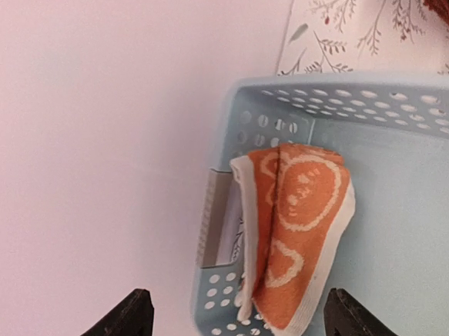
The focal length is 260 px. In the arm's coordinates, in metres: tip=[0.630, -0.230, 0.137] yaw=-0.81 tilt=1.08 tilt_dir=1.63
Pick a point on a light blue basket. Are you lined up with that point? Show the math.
Light blue basket: at (363, 106)
Going straight down, the gripper lands at: (375, 261)
Gap right in the picture ≈ 0.022 m, after correcting for the viewing angle (in raw pixels, the point is left of the landing spot)
Gap up in the picture ≈ 0.092 m
Picture right, in the arm's axes = (cos(yaw), sin(yaw)) = (cos(-0.81), sin(-0.81)) = (0.689, -0.724)
Picture up, in the arm's axes = (-sin(yaw), cos(yaw)) = (0.724, 0.689)
Move = gap right * picture right + gap up * picture up = 0.022 * (0.689, -0.724) + 0.092 * (0.724, 0.689) = (0.082, 0.047) m
Target = tip + move = (0.630, -0.230) + (0.082, 0.047) = (0.712, -0.183) m
Length of the move = sqrt(0.082^2 + 0.047^2) = 0.095 m
Lined up (within 0.02 m)? 0.095 >= 0.02, so no
